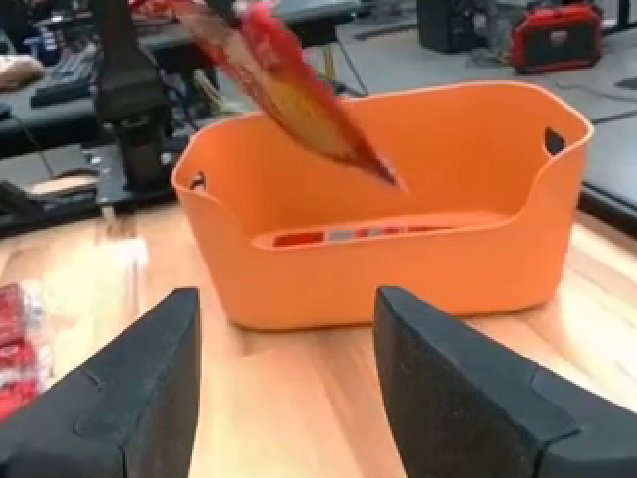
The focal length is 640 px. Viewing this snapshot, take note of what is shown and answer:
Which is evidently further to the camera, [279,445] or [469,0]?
[469,0]

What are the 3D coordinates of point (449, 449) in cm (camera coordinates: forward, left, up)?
(8.1, -1.6, -2.6)

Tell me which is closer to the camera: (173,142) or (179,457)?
(179,457)

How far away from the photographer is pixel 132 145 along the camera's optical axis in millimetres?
710

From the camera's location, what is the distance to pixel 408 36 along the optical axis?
5.54 meters

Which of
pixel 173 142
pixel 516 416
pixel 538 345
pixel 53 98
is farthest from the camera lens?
pixel 53 98

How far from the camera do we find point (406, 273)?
1.426 ft

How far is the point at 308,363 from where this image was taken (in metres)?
0.43

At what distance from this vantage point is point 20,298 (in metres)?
0.53

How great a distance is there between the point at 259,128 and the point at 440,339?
0.49 m

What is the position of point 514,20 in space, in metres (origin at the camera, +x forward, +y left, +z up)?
(4.478, -1.333, 1.510)

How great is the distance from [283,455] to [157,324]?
0.29 m

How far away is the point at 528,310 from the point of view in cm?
45.9

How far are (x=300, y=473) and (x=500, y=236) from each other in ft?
0.62

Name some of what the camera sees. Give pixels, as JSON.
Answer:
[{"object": "red packet", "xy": [367, 234]}]

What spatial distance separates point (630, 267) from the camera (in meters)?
0.50

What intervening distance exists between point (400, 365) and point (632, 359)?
35.7cm

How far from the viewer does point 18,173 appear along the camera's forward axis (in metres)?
0.95
